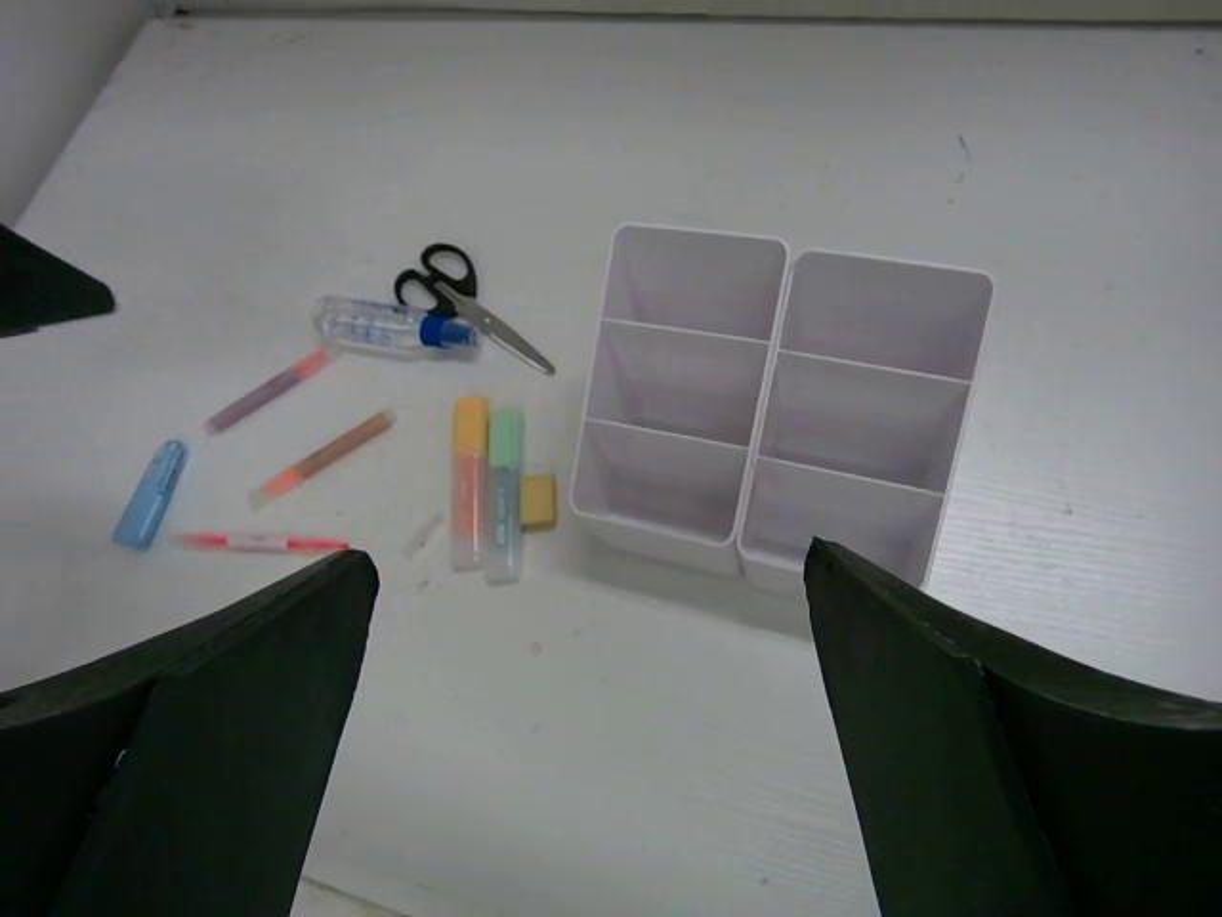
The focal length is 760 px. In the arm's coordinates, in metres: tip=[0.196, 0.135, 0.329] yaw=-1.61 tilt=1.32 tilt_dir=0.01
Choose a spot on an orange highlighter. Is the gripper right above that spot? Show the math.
Orange highlighter: pixel (468, 472)
Going straight down, the gripper lands at: (716, 727)
Error right in the picture: about -0.151 m
Error up in the picture: about 0.163 m
Picture right, in the arm's axes = (cos(yaw), sin(yaw)) = (cos(-1.61), sin(-1.61)) = (-0.039, -0.999)
Picture up, in the arm's axes = (-sin(yaw), cos(yaw)) = (0.999, -0.039)
Move = error right * picture right + error up * picture up = -0.151 * (-0.039, -0.999) + 0.163 * (0.999, -0.039) = (0.169, 0.144) m
Goal = tip + move = (0.196, 0.135) + (0.169, 0.144) = (0.365, 0.279) m
Length of the move = sqrt(0.169^2 + 0.144^2) = 0.222 m
Lined up (within 0.02 m)? 0.222 >= 0.02, so no
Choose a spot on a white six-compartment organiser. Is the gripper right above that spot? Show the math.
White six-compartment organiser: pixel (778, 402)
Going straight down, the gripper lands at: (716, 727)
Error right in the picture: about 0.051 m
Error up in the picture: about 0.157 m
Picture right, in the arm's axes = (cos(yaw), sin(yaw)) = (cos(-1.61), sin(-1.61)) = (-0.039, -0.999)
Picture up, in the arm's axes = (-sin(yaw), cos(yaw)) = (0.999, -0.039)
Move = error right * picture right + error up * picture up = 0.051 * (-0.039, -0.999) + 0.157 * (0.999, -0.039) = (0.155, -0.057) m
Goal = tip + move = (0.196, 0.135) + (0.155, -0.057) = (0.351, 0.078) m
Length of the move = sqrt(0.155^2 + (-0.057)^2) = 0.165 m
Lined up (within 0.02 m)? 0.165 >= 0.02, so no
